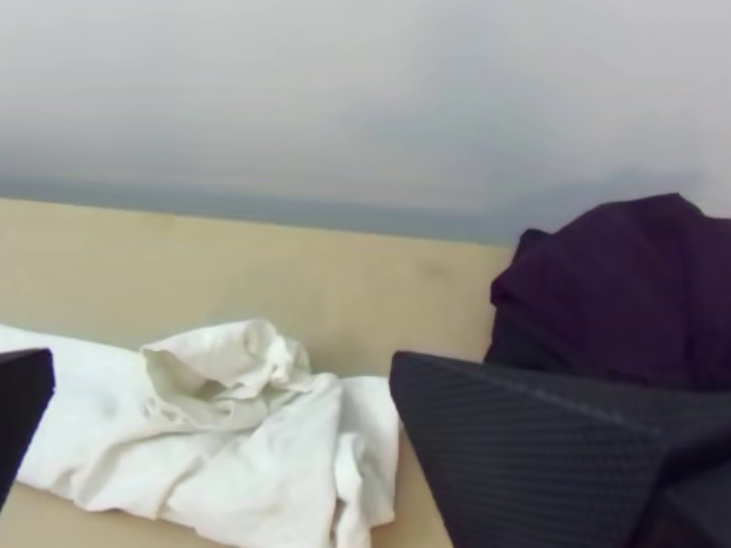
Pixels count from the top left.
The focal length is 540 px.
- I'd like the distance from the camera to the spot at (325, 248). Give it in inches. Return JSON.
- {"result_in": 21.7}
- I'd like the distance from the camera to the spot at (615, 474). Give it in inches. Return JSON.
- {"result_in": 2.2}
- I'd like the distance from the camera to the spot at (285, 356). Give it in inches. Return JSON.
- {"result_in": 15.7}
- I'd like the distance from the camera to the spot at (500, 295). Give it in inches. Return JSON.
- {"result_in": 17.9}
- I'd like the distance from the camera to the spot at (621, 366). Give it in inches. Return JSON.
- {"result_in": 15.0}
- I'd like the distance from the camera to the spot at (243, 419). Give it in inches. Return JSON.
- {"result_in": 15.3}
